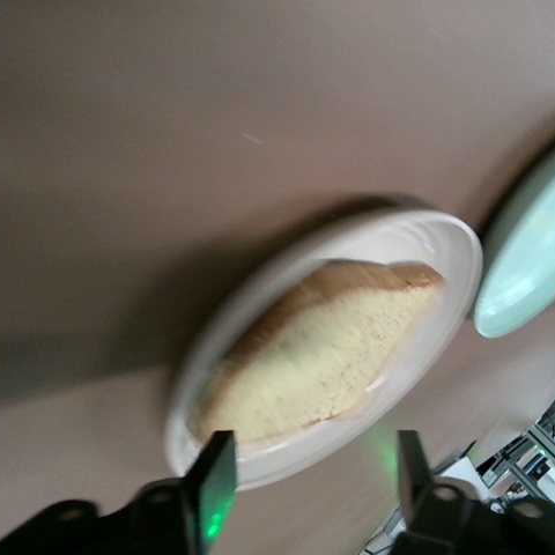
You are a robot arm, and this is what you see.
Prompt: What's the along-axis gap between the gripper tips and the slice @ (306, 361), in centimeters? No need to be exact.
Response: 3 cm

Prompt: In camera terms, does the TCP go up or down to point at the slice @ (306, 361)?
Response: Up

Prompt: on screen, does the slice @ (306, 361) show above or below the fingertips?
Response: Above

